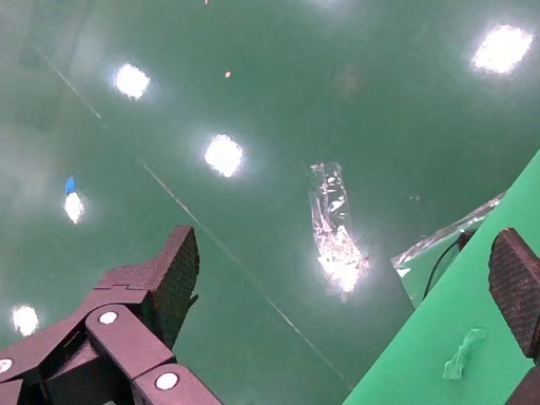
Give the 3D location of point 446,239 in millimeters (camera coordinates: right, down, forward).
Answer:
(138, 29, 344)

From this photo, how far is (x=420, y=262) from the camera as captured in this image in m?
0.355

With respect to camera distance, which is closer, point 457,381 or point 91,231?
point 457,381

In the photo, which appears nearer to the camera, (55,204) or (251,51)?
(251,51)

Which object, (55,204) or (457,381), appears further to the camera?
(55,204)

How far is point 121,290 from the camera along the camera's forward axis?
122 millimetres

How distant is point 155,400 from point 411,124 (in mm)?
346

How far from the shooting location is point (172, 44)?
1.804 feet

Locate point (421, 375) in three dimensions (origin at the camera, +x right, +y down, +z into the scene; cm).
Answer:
(11.6, 13.3, 33.5)

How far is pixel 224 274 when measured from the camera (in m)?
0.490

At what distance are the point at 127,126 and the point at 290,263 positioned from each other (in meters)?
0.270

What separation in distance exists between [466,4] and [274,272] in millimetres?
291

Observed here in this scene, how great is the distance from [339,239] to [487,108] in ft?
0.541

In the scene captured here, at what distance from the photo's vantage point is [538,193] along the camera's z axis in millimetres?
300

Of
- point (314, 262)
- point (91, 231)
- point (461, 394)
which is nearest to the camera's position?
point (461, 394)

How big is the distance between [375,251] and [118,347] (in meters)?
0.311

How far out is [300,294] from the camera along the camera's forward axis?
426mm

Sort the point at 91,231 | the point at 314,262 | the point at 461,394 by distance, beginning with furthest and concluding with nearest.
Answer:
the point at 91,231, the point at 314,262, the point at 461,394

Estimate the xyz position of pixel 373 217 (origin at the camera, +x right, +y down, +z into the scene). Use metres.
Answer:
(0.090, 0.013, 0.390)

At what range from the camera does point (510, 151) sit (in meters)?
0.323

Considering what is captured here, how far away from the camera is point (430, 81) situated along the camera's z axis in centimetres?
37.7

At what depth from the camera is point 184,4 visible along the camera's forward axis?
0.548 m

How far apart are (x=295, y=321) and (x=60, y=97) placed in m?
0.437
